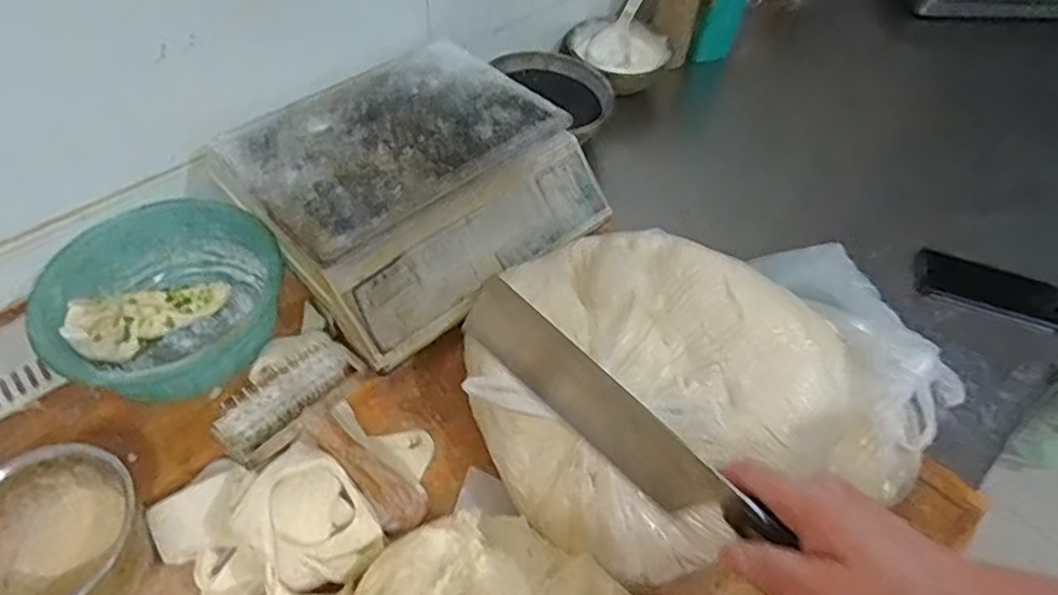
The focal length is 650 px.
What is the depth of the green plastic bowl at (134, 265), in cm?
62.2
